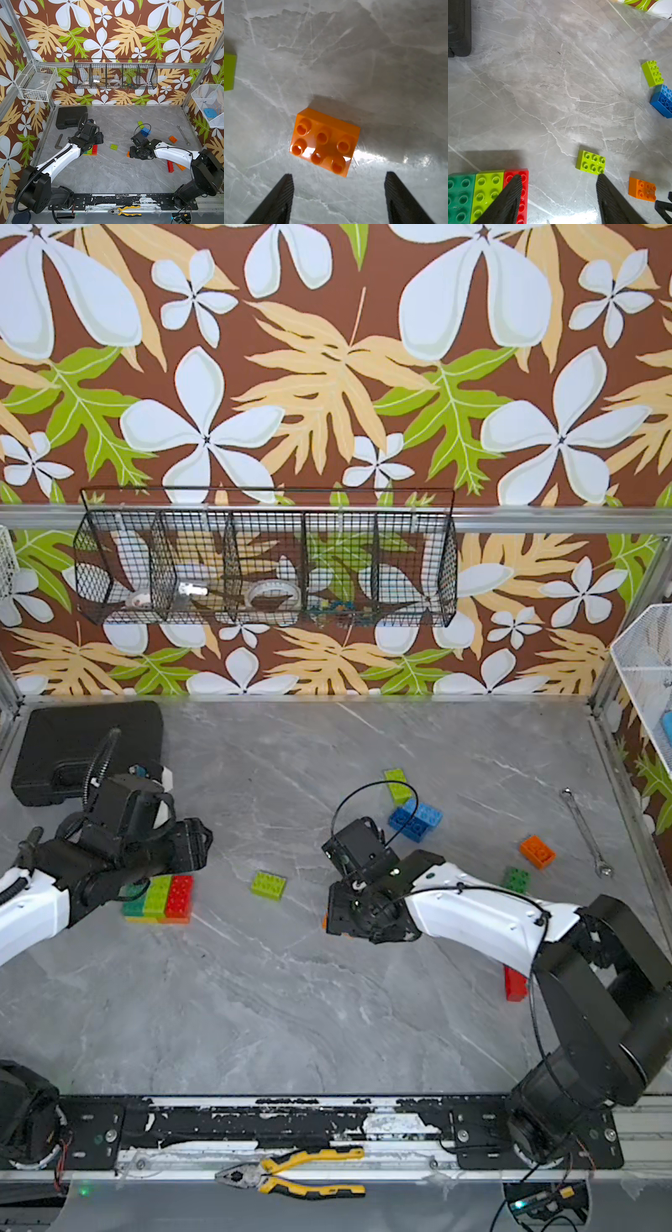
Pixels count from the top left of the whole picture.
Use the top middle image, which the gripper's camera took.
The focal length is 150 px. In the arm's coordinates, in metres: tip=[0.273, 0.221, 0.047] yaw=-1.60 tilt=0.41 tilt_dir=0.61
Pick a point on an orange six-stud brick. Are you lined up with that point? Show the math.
Orange six-stud brick: at (325, 141)
Spot straight below the gripper: (340, 168)
Error right in the picture ≈ -0.012 m
Error up in the picture ≈ 0.018 m
Picture right, in the arm's axes = (cos(yaw), sin(yaw)) = (cos(-1.60), sin(-1.60)) = (-0.029, -1.000)
Picture up, in the arm's axes = (-sin(yaw), cos(yaw)) = (1.000, -0.029)
Move = error right × picture right + error up × picture up = -0.012 × (-0.029, -1.000) + 0.018 × (1.000, -0.029) = (0.018, 0.011) m
Target = tip + move = (0.273, 0.221) + (0.018, 0.011) = (0.291, 0.232) m
Length of the move = √(0.018² + 0.011²) = 0.021 m
Lined up (within 0.02 m)? 0.021 ≥ 0.02, so no
